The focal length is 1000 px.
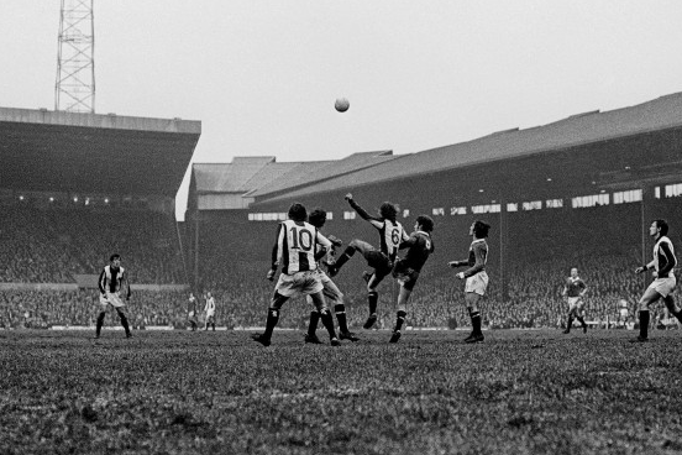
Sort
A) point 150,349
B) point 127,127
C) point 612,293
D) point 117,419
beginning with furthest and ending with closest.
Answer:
point 127,127 > point 612,293 > point 150,349 > point 117,419

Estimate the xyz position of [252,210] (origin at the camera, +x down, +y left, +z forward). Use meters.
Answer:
(-1.22, 6.42, 73.13)

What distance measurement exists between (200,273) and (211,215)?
26.2 ft

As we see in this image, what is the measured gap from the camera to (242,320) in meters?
52.1

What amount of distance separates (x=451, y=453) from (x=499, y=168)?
47.8 metres

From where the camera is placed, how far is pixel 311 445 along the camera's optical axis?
5175 mm

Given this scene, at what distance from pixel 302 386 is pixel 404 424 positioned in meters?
2.31

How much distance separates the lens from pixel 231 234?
7290cm

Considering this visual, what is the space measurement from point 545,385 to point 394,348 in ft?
20.8

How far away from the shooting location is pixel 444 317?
154 ft

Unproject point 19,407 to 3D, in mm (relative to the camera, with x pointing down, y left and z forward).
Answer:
(1225, 2192, 6939)

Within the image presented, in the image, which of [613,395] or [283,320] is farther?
[283,320]

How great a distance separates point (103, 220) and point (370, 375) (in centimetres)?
5958

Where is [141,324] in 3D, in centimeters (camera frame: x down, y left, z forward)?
(439, 903, 4582)

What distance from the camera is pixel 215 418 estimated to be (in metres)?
6.14

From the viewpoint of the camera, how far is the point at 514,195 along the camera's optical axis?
5687 cm

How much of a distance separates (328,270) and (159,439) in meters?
12.0

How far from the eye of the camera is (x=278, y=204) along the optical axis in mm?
71103

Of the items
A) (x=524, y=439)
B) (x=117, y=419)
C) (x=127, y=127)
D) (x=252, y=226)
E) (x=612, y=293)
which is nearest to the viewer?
(x=524, y=439)

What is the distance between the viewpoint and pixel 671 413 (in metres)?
6.15

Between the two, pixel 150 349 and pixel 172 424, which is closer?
pixel 172 424

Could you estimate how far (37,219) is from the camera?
212 ft

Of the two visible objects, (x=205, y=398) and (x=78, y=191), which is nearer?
(x=205, y=398)
